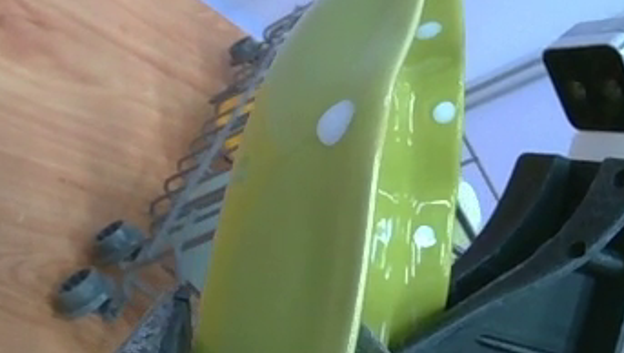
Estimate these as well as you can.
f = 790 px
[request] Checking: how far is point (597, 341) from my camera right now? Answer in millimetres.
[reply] 280
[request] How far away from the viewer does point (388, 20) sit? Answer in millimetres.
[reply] 130
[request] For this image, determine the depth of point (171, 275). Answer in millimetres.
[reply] 562
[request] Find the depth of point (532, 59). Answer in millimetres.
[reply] 1098
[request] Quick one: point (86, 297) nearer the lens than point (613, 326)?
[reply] nope
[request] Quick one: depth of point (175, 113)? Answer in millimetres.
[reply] 660
